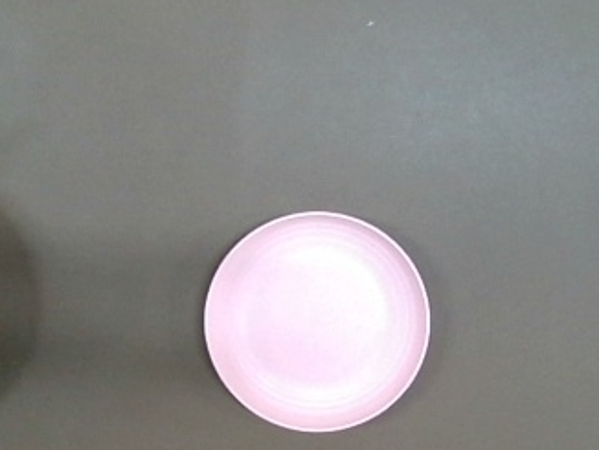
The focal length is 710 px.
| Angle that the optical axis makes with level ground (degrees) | 85 |
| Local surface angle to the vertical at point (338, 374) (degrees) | 88 |
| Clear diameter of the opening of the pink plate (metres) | 0.180 |
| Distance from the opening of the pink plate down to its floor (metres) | 0.013 |
